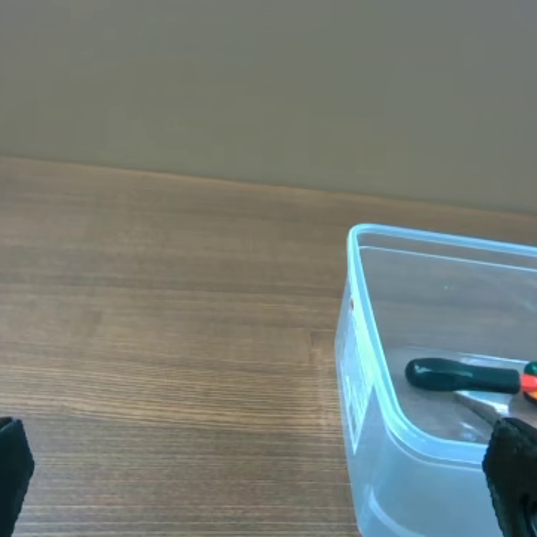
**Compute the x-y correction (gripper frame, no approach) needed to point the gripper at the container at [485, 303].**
Right 6.5 inches, then down 4.2 inches.

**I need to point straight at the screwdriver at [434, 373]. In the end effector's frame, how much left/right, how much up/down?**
Right 4.7 inches, then down 5.5 inches.

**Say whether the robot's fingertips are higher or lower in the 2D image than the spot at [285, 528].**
Higher.

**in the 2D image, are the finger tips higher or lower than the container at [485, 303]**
Lower.

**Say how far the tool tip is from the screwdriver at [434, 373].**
Roughly 10.6 inches.

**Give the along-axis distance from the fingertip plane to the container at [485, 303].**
Roughly 9.4 inches.

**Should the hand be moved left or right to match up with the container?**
Right.

